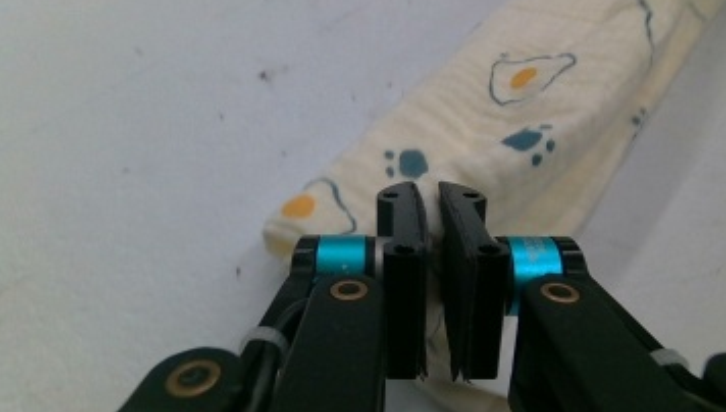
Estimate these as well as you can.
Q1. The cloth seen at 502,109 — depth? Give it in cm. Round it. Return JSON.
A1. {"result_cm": 15}

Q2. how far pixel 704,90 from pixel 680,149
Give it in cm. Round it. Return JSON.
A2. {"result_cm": 5}

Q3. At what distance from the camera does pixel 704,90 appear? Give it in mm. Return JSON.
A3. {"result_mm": 190}

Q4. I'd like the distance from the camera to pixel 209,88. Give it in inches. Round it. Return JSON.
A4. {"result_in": 7}

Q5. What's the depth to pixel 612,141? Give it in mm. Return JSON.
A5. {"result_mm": 158}

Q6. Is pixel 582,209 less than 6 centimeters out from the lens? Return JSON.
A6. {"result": false}

